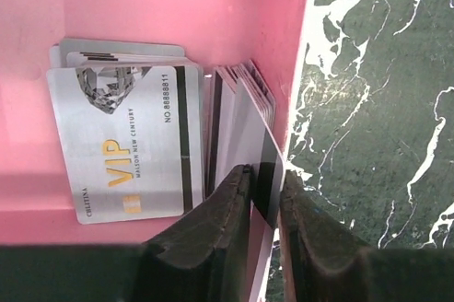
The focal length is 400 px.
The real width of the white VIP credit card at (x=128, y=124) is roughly 5.9 cm.
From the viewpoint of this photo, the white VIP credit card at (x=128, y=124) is 17.4 cm away.
